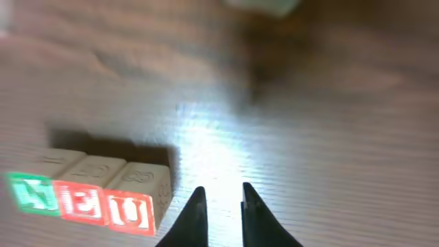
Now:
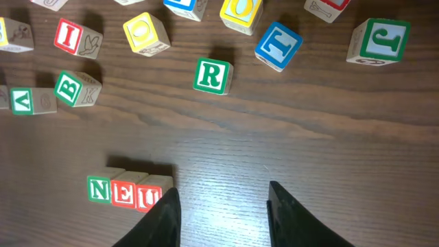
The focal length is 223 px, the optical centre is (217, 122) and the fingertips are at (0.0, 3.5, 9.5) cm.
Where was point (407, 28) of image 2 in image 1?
out of view
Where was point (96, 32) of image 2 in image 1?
out of view
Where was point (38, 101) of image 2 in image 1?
out of view
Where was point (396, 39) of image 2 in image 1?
out of view
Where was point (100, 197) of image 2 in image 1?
[39, 206]
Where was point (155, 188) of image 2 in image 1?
[139, 196]
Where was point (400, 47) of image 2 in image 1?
out of view
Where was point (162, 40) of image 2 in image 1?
out of view
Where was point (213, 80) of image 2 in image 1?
out of view
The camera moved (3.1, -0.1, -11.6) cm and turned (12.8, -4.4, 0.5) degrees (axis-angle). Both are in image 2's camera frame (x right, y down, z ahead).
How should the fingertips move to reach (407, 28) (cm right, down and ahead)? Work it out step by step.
In image 1: out of view, so can't triangulate
Estimated depth ≈ 16.7 cm
Right of the camera ≈ 14.4 cm
Down from the camera ≈ -7.1 cm
Offset = (right, down, depth) - fingertips = (14.4, -7.1, 16.7) - (0.0, 3.5, 9.5) = (14.4, -10.6, 7.2) cm
Between the fingers? no
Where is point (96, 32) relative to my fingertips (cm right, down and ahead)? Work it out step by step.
In image 1: out of view, so can't triangulate
Estimated depth ≈ 24.4 cm
Right of the camera ≈ -13.4 cm
Down from the camera ≈ -9.9 cm
Offset = (right, down, depth) - fingertips = (-13.4, -9.9, 24.4) - (0.0, 3.5, 9.5) = (-13.4, -13.4, 14.9) cm
Between the fingers? no
